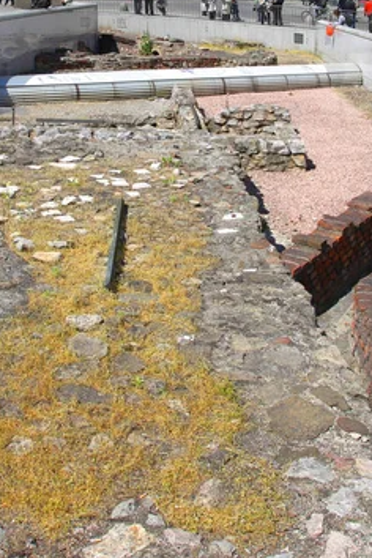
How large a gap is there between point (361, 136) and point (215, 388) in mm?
11891

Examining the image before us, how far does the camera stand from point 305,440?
4.22 m

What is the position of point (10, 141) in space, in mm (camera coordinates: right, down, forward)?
(-2322, -1818, 11112)

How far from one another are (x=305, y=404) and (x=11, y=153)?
679 centimetres

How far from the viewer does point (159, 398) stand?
4.64 m

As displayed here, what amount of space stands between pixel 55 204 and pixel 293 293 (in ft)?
10.1

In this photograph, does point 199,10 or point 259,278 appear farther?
point 199,10

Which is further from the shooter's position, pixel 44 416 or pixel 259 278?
pixel 259 278

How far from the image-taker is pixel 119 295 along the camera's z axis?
6029mm

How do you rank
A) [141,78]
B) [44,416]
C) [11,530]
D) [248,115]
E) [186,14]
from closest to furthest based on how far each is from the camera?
1. [11,530]
2. [44,416]
3. [248,115]
4. [141,78]
5. [186,14]

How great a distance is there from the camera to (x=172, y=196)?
28.6 ft

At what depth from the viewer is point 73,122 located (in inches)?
541

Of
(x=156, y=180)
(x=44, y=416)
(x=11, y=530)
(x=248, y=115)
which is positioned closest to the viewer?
(x=11, y=530)

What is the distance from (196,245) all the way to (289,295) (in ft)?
4.38

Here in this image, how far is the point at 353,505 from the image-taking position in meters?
3.71

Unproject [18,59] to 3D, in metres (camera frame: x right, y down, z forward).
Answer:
(-4.19, -5.48, 20.85)

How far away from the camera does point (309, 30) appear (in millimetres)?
27764

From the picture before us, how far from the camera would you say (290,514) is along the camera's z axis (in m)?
3.67

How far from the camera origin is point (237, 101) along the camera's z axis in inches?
749

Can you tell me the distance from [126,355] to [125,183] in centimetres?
432

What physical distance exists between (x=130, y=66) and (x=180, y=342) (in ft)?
63.0

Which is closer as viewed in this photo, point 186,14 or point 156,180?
point 156,180

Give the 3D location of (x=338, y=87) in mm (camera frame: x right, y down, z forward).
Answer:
(3882, -4880, 21562)
